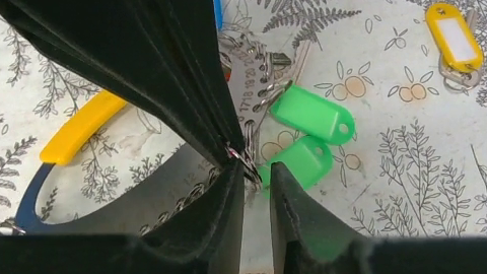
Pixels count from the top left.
Query: If the gripper's lateral error is its position minus the yellow-tagged key at (461, 51)'s, with leftward positive in the camera view, is that error positive or negative? Return JSON.
Result: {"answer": "positive"}
Query: Coming at the yellow-tagged key at (461, 51) from the same side as the green-tagged key at (300, 110): is that the right or left in the camera image? Return JSON.
Result: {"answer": "left"}
